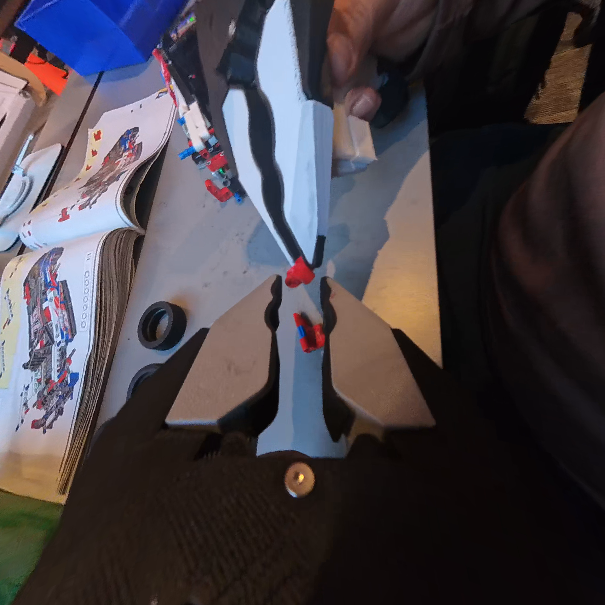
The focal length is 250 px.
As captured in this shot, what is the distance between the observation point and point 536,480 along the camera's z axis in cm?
18.7

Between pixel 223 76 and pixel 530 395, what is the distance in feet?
0.95

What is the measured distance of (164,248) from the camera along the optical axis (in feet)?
0.89

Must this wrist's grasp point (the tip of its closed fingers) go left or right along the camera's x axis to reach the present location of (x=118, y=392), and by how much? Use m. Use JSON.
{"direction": "left", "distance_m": 0.168}

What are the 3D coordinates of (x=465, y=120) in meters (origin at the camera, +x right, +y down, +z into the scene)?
(0.451, -0.504, 0.702)

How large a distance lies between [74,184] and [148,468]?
0.49 meters

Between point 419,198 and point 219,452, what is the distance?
189 mm

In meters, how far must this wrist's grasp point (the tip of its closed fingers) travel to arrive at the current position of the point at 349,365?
0.08

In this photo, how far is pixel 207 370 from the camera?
0.08m

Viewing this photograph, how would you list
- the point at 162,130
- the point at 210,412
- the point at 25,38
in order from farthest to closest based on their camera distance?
the point at 25,38 → the point at 162,130 → the point at 210,412

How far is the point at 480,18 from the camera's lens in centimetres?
17.4

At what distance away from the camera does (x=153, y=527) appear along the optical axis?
4.4 cm

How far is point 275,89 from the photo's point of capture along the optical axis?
107 millimetres

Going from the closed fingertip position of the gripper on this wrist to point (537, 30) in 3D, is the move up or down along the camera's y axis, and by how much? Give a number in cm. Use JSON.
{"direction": "up", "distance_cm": 56.9}

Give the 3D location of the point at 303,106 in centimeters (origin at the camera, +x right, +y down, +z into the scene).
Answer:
(0.1, -7.5, 9.7)

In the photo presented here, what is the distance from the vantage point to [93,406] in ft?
0.76

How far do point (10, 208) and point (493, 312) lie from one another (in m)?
0.76

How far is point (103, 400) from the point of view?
0.774 ft

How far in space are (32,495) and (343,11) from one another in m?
0.41

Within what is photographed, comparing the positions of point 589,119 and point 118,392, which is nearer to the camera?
point 589,119

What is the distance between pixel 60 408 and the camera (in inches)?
9.21

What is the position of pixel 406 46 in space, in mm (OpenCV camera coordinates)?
(64, -158, 157)

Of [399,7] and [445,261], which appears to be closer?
[399,7]

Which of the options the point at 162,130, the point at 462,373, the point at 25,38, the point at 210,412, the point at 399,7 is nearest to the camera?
the point at 210,412

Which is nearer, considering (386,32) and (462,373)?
(386,32)

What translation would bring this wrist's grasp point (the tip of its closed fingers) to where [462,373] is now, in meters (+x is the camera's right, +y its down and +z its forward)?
(0.144, 0.079, 0.076)

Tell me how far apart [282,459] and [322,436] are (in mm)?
115
